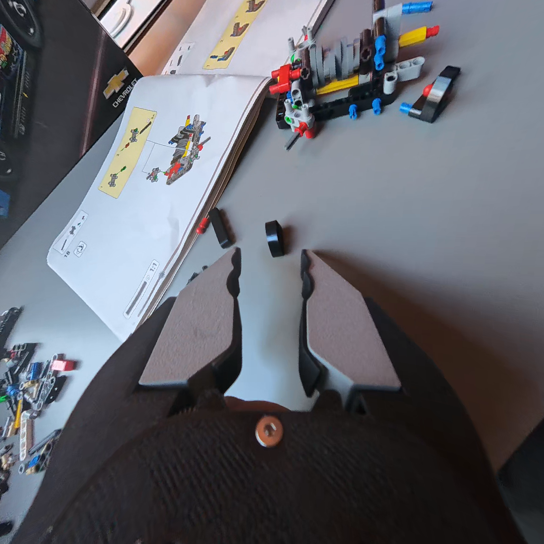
Q1. I want to know how far pixel <543, 467> is from the camera. Use a full sentence.
A1. The estimated depth of pixel <543, 467> from the camera is 0.094 m.

Q2. distance from camera to pixel <388, 231>? Use a full sentence.
A2. Seen from the camera, pixel <388, 231> lies at a depth of 0.142 m.

Q3. How far from the camera would you say pixel <434, 242> is? Use a full sentence.
A3. Pixel <434, 242> appears at a camera distance of 0.131 m.

Q4. depth check: pixel <172, 87> beyond pixel <508, 210>?
A4. yes

Q5. What's the distance from my viewpoint to pixel <107, 517>? Use a full sentence.
A5. From the viewpoint of this photo, pixel <107, 517> is 0.039 m away.

